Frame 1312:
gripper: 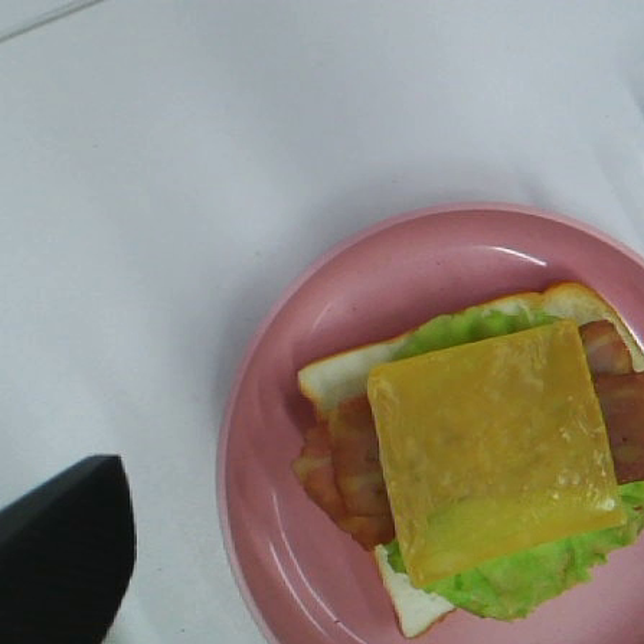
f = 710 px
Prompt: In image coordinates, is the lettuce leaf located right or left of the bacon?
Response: left

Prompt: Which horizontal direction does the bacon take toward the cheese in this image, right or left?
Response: left

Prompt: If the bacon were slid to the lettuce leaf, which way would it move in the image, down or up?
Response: down

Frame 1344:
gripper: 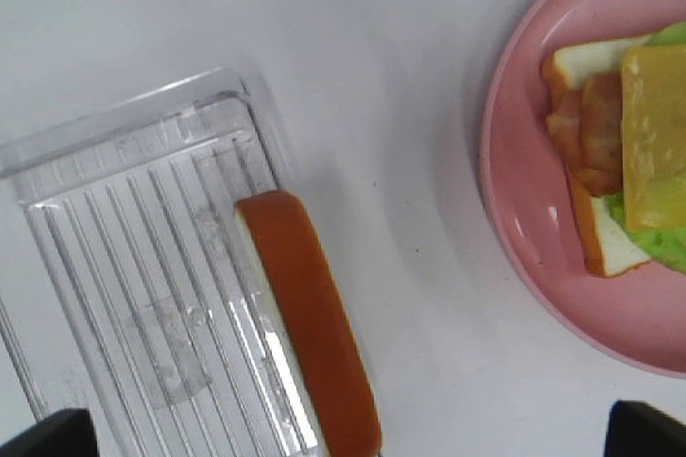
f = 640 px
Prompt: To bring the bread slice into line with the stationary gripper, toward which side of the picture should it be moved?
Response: left

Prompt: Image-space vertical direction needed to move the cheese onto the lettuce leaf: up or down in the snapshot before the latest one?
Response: down

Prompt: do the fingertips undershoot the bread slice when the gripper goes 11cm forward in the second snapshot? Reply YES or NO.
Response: YES

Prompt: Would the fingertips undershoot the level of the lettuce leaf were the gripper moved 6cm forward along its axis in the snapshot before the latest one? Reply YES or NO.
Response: YES

